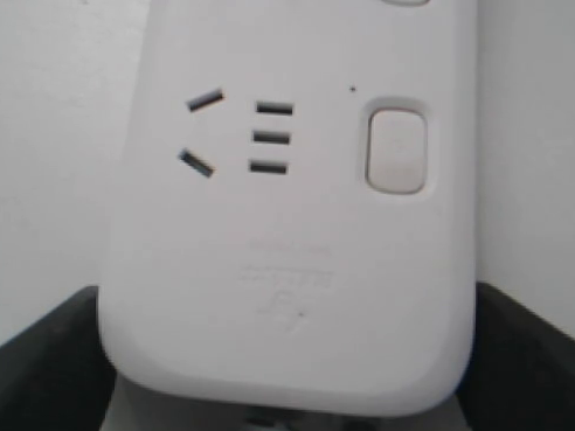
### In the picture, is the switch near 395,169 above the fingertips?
yes

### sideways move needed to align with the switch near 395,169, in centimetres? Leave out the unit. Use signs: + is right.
+2.1

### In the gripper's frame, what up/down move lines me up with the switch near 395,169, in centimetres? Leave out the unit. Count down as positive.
-3.7

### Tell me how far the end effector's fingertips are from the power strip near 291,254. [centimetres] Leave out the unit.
2.4

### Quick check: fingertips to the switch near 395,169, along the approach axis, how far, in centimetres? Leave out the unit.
0.8

